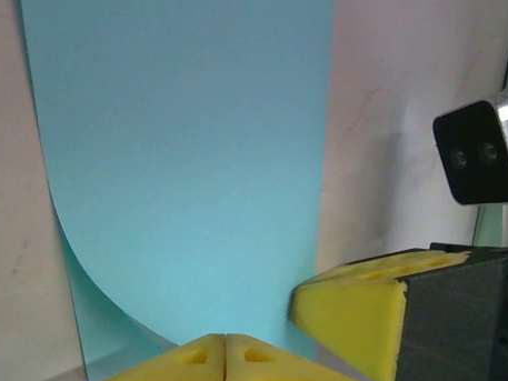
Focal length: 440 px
[request] In this picture, the blue paper located at (179, 42) is left of the gripper or right?
[reply] From what I can see, left.
[request] With 0.87 inches more along my pointing direction, would I still be short of the blue paper located at (179, 42)? Return a boolean.
[reply] True
